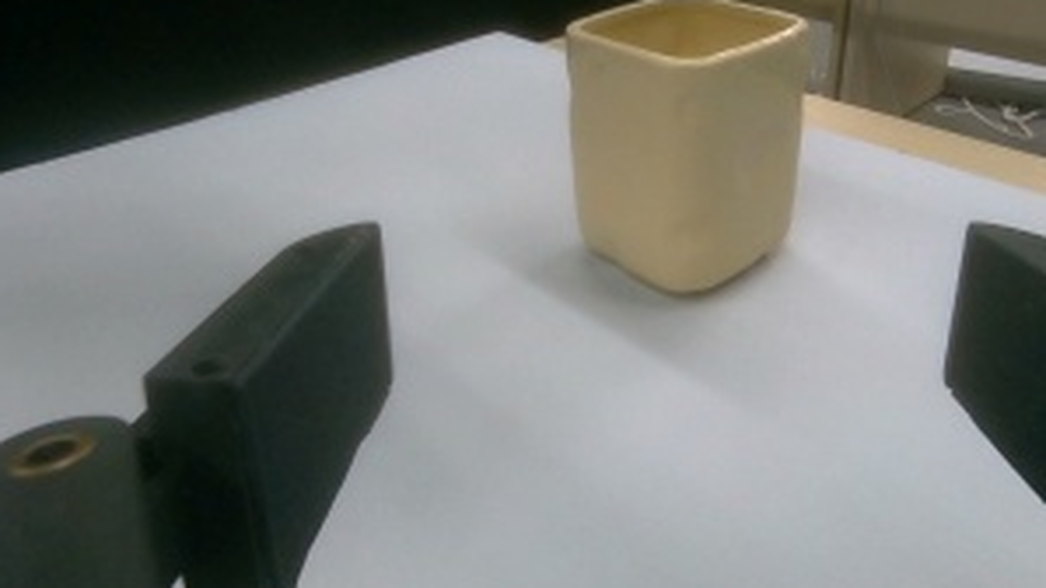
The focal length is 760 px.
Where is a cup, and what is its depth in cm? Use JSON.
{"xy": [687, 64], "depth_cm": 27.9}
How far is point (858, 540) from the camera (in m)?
0.229
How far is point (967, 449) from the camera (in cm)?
25.7
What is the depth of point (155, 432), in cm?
6.3
